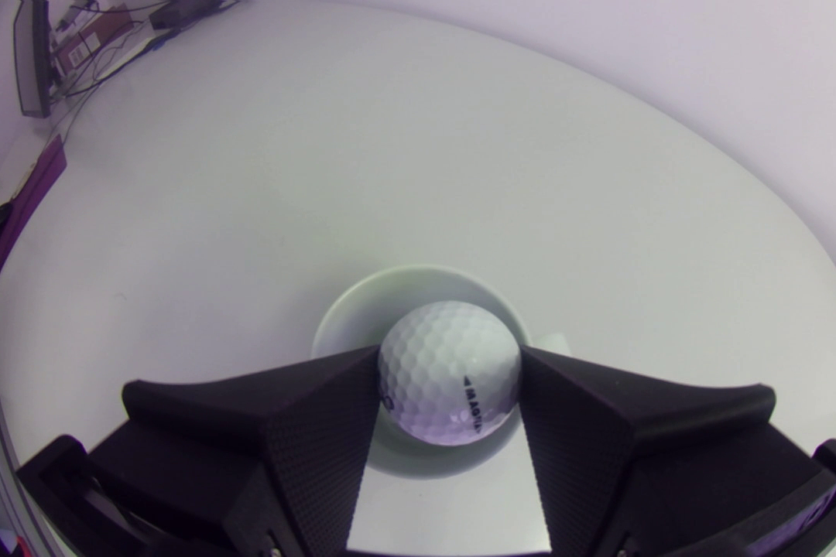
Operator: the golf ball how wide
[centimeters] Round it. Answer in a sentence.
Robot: To grasp the golf ball, the gripper must open about 5 cm.
